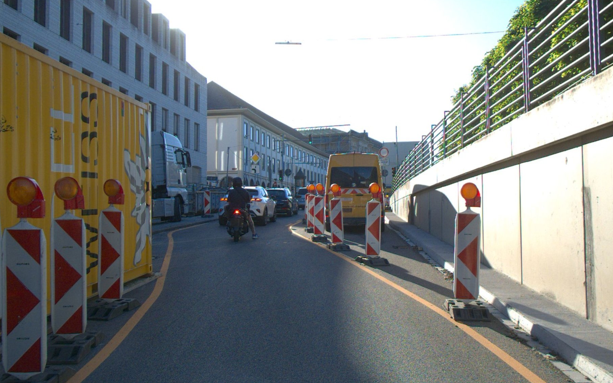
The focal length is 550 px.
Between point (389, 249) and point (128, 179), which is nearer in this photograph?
point (128, 179)

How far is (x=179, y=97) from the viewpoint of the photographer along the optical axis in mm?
49291

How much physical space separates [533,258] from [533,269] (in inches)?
5.4

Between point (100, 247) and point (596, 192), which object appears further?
point (100, 247)

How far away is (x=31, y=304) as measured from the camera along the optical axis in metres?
4.03

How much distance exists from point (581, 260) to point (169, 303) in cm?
494

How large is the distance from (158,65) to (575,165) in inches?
1674

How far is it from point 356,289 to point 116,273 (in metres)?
3.41

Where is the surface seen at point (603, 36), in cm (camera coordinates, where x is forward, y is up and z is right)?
(555, 151, 304)

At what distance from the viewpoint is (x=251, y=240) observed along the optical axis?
15.2m

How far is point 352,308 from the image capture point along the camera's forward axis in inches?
270

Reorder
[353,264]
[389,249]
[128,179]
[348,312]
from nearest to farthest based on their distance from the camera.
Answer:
[348,312] → [128,179] → [353,264] → [389,249]

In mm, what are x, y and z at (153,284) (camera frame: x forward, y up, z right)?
(8402, -1357, -2325)

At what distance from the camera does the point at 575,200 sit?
6156mm

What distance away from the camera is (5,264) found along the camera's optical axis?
13.0 ft

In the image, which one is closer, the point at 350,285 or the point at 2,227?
the point at 2,227

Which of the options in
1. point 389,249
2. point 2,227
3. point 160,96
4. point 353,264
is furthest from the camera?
point 160,96

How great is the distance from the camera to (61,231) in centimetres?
470

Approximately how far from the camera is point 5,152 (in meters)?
4.83

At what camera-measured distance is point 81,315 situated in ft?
16.1

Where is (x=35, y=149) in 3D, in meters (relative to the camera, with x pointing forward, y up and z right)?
(5.24, 0.38, -2.58)

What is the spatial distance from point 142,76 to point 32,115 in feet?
128

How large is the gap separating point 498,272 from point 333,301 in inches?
122
